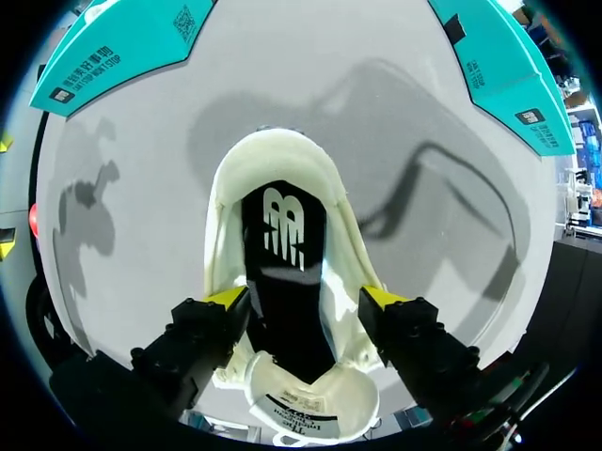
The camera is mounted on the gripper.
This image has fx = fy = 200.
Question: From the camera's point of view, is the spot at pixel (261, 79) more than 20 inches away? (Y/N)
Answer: N.

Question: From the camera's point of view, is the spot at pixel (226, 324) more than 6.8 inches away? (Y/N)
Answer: N.

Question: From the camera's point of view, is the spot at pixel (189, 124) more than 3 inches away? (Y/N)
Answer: Y.

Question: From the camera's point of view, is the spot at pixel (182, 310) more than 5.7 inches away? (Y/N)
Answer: N.

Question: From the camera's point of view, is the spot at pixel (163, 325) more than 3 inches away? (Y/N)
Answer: Y.

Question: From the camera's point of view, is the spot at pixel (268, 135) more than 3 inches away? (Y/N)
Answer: Y.

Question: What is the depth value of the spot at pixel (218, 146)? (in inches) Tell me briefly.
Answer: Somewhere near 6.8 inches.

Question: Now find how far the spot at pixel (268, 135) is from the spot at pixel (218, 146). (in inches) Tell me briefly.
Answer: I'd say 4.0 inches.

